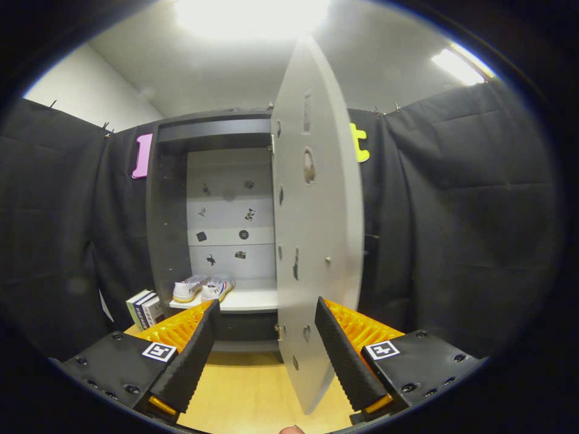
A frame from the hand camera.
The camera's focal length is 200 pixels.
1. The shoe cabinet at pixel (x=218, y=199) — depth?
Roughly 75.0 centimeters from the viewpoint.
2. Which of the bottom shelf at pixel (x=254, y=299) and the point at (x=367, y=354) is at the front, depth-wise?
The point at (x=367, y=354) is in front.
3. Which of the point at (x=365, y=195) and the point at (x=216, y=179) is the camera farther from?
the point at (x=365, y=195)
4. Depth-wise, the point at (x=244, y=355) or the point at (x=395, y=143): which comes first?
the point at (x=244, y=355)
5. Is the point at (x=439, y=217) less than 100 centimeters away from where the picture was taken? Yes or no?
yes
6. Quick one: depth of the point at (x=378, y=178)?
Somewhere near 96.6 centimeters.
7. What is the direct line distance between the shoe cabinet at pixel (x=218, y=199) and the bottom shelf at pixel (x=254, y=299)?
They're about 46.2 centimeters apart.
